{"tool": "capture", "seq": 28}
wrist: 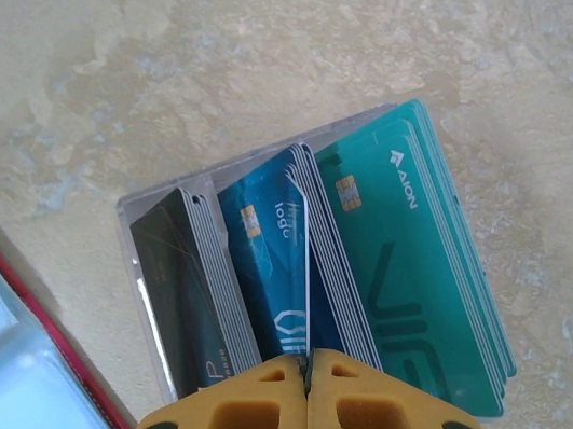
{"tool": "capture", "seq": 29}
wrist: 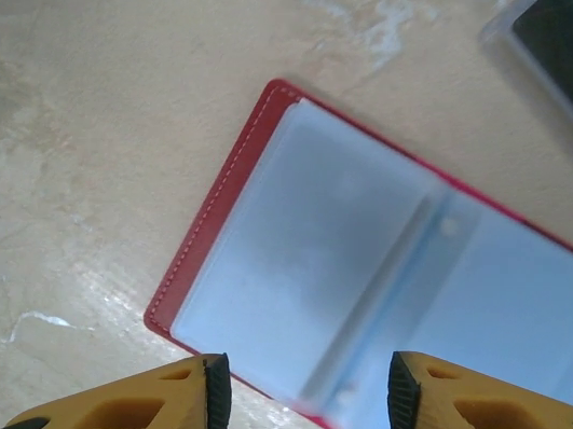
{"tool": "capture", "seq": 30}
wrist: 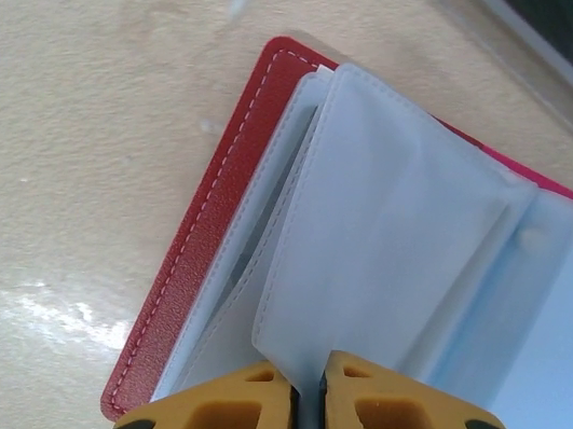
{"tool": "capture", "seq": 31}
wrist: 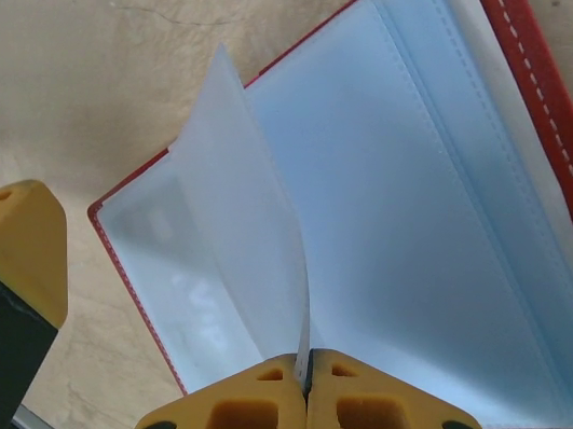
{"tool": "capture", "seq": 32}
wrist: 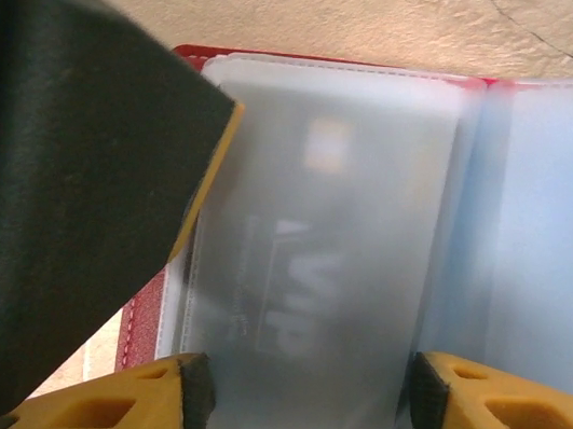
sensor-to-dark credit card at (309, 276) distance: 95 millimetres
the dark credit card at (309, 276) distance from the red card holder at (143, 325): 45 millimetres
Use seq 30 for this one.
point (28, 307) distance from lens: 112 millimetres
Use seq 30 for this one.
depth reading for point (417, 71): 103 millimetres
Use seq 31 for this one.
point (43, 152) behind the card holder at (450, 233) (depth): 101 millimetres
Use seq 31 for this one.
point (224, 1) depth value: 113 millimetres
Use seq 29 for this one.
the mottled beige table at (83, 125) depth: 166 millimetres
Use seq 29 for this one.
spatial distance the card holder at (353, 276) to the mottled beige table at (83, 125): 118 millimetres
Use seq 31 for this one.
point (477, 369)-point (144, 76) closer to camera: Point (477, 369)
